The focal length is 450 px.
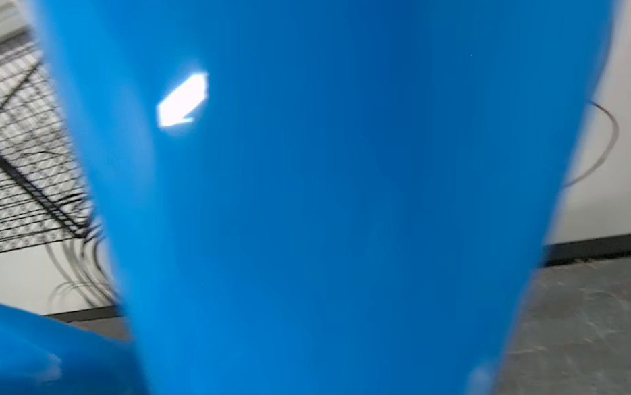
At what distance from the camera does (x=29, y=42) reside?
41.0cm

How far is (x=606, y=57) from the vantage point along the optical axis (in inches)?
13.68

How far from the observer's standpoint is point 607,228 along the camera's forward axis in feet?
1.598

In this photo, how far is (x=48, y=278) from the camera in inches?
30.05

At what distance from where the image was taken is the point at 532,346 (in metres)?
0.445

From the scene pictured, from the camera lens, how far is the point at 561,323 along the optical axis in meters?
0.446

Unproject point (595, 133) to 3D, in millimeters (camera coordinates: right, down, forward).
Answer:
(264, -57, 411)

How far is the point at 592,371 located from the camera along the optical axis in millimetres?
411

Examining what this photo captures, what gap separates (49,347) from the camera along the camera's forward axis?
468mm

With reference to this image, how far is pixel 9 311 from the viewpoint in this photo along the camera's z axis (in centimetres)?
46.1

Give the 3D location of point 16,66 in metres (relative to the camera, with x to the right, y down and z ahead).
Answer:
(-0.284, -0.118, 0.436)
